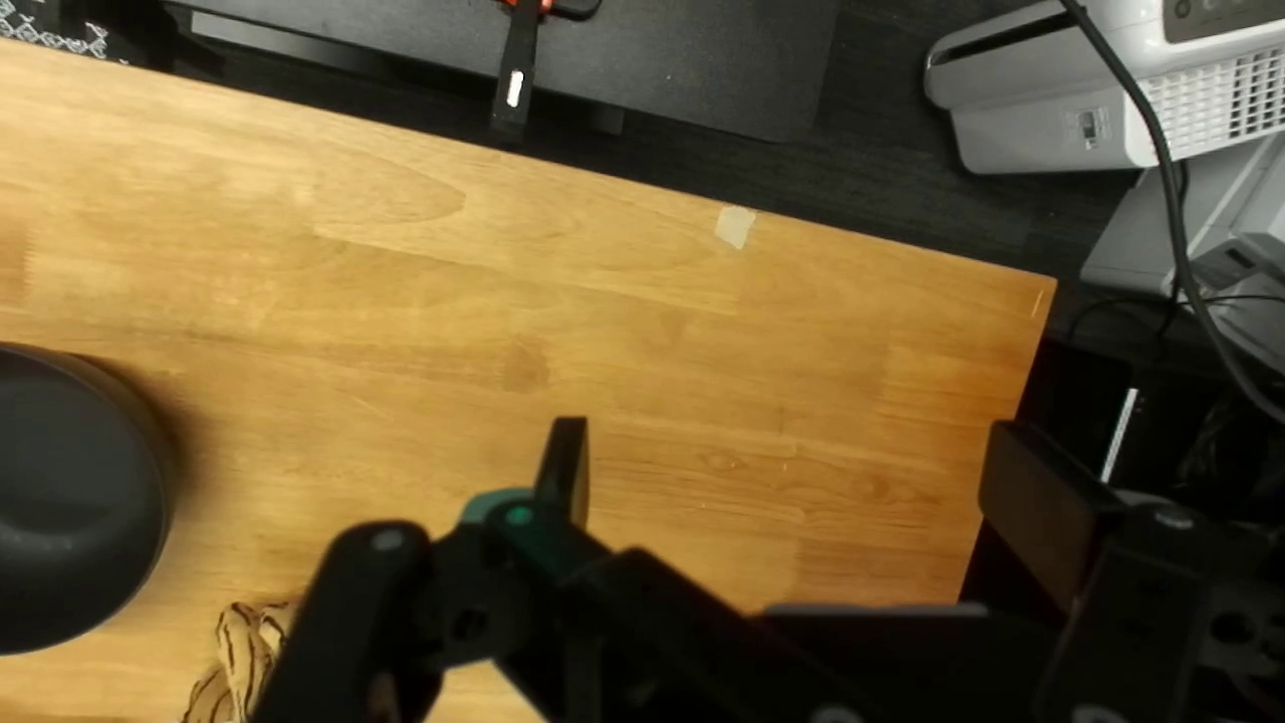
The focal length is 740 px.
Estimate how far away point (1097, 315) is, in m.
1.492
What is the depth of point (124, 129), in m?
0.403
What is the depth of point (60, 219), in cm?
40.6
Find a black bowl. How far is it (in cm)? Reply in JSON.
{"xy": [82, 440], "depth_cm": 43.4}
